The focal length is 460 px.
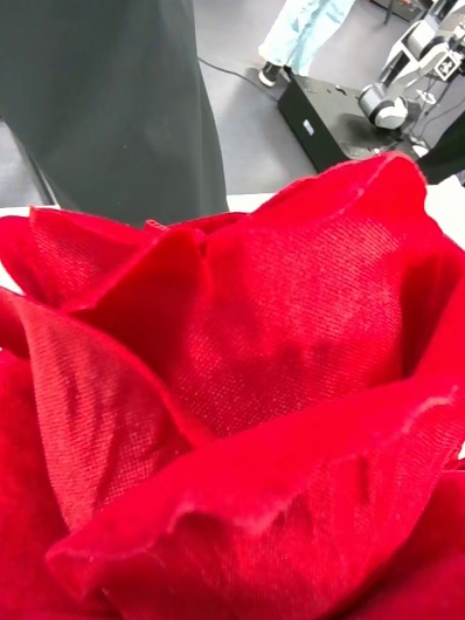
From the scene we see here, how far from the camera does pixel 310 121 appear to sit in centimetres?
225.5

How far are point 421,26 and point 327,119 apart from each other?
57.6 cm

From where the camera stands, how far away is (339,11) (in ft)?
7.55

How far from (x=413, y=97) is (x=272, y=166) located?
130.1cm

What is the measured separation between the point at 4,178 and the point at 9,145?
14.6 centimetres

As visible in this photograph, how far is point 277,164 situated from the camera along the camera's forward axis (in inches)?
83.81

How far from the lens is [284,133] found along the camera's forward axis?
2.30m

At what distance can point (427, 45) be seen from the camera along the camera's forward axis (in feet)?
6.66

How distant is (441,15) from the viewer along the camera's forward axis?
1963 mm

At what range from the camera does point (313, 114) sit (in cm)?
223.4

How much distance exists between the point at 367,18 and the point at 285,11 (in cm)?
219.5

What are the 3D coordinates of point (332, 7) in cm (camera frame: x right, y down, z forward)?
(51.1, -155.0, 228.0)

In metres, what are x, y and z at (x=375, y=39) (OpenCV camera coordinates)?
(1.204, -2.282, 3.743)

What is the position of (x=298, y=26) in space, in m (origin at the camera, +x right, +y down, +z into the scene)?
(0.344, -1.482, 2.335)

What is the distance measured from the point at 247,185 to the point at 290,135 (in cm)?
58.4

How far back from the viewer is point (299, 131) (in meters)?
2.31

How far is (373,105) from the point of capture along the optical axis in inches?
89.92

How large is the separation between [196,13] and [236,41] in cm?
26.2
